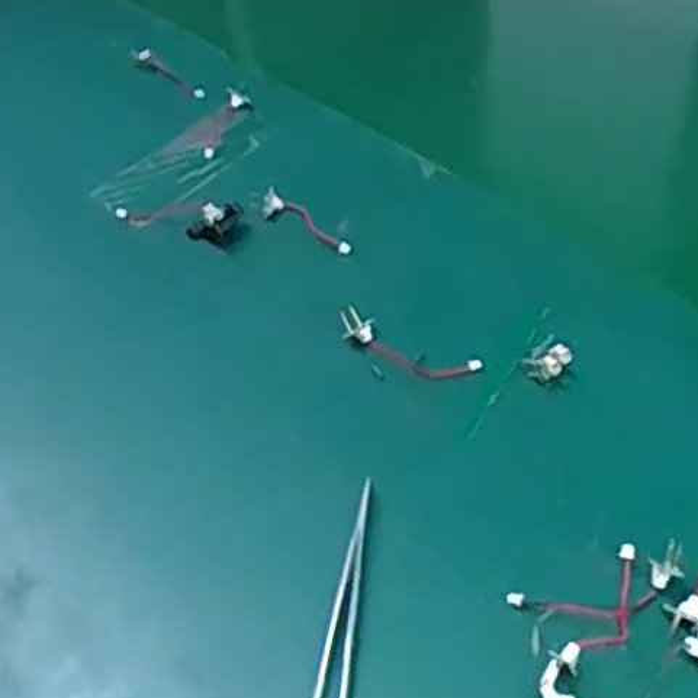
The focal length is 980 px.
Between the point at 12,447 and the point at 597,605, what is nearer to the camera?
the point at 597,605

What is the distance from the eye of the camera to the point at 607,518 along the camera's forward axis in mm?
348

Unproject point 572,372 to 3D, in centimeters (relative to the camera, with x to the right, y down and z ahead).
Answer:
(9.0, 0.9, 39.5)

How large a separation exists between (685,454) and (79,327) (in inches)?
24.92

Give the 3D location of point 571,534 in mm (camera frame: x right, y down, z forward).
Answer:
(77, 65, 343)

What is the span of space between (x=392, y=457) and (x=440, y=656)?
0.083 meters

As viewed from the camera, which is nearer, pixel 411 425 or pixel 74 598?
pixel 74 598

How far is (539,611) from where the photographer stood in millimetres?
323

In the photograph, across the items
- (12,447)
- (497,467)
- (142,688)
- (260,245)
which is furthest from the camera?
(12,447)

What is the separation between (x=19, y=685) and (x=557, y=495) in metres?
0.196

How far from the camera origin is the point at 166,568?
35.1 centimetres

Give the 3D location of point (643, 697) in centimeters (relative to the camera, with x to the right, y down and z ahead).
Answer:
(8.8, 10.4, 29.6)

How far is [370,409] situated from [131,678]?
0.137 metres

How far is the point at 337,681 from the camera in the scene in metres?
0.309

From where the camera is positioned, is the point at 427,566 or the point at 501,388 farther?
the point at 501,388

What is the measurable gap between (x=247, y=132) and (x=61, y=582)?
28.6 centimetres

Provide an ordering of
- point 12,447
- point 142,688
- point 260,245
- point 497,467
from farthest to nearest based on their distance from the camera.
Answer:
point 12,447, point 260,245, point 497,467, point 142,688

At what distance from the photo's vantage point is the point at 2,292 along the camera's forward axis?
0.797 meters

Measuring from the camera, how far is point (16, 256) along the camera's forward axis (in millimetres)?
788

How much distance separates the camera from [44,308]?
830 mm

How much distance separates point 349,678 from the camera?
31.1cm

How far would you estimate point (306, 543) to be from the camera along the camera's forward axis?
1.146 feet

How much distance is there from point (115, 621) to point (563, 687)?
0.494ft
